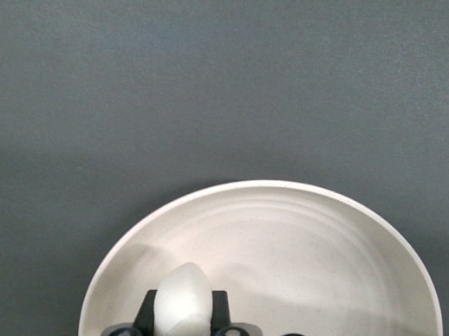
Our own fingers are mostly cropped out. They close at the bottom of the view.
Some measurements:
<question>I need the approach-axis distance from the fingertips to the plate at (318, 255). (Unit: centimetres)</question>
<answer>about 3.4cm</answer>
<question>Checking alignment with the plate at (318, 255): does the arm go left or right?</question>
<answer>right</answer>
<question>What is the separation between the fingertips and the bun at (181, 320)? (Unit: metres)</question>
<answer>about 0.043m</answer>
